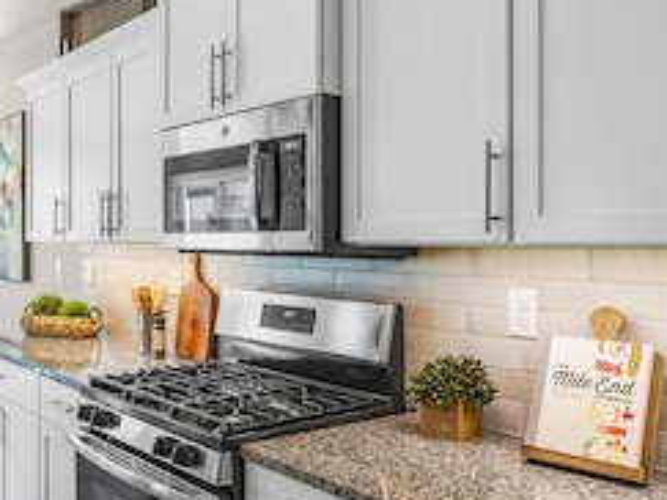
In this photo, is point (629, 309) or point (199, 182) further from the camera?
point (199, 182)

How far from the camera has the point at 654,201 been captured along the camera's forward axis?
1.54 m

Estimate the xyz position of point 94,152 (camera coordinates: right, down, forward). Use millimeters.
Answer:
(-1019, -417, 3092)

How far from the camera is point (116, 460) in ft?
6.67

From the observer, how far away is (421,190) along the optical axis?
6.23 feet

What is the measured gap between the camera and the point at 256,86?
2.19 meters

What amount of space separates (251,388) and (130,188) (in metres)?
1.10

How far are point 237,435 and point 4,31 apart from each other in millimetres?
3542

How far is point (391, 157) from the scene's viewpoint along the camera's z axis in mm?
1959

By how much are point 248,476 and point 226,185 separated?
0.92m

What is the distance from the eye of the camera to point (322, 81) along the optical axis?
203 centimetres

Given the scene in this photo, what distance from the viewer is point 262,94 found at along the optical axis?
2168 millimetres

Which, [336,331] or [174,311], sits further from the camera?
[174,311]

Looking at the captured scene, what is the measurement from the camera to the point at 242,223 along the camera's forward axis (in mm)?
2243

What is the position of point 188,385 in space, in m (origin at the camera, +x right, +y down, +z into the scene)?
(-0.44, 0.40, 2.20)

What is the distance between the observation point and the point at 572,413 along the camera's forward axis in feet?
5.79

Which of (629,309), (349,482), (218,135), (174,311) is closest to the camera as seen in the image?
(349,482)

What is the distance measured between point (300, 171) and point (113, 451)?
0.94 m

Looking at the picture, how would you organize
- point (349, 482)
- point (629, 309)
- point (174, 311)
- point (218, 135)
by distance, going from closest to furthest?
point (349, 482) < point (629, 309) < point (218, 135) < point (174, 311)

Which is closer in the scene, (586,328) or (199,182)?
(586,328)

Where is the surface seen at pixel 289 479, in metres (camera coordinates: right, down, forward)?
(-0.11, 0.50, 1.67)

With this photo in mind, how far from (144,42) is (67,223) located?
966 millimetres

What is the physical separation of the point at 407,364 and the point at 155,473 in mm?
771
